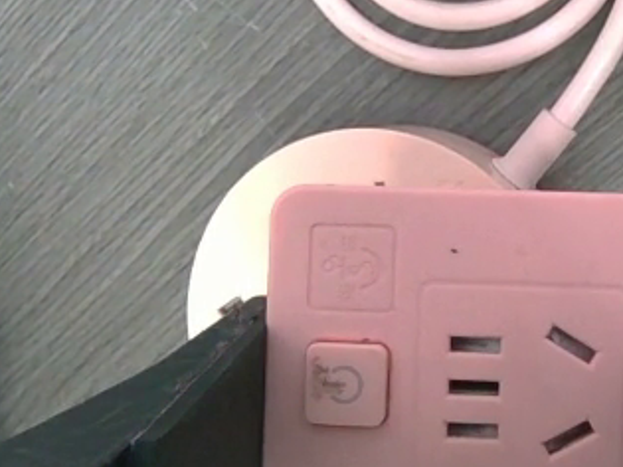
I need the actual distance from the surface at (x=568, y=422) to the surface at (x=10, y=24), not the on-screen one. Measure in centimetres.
About 22.9 centimetres.
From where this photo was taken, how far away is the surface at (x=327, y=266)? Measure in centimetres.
About 12.7 centimetres.
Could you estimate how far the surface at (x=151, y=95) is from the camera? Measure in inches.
About 10.5 inches.
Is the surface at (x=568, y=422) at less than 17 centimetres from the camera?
Yes.
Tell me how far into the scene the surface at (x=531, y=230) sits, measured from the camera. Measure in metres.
About 0.119 metres.
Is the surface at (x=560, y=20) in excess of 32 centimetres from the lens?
No.
